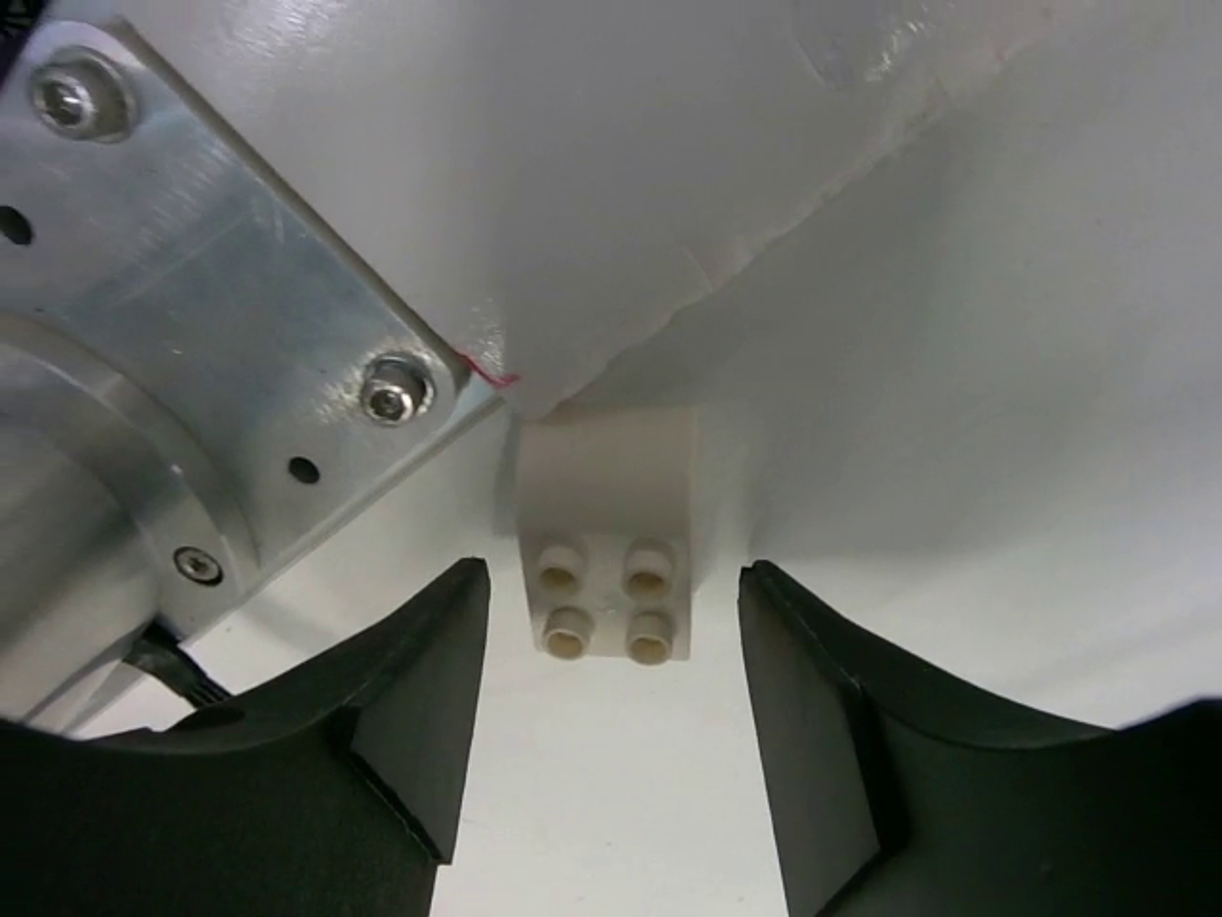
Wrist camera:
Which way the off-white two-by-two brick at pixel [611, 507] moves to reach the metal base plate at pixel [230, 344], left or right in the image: left.
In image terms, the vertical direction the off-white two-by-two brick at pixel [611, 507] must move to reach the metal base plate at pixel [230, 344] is up.
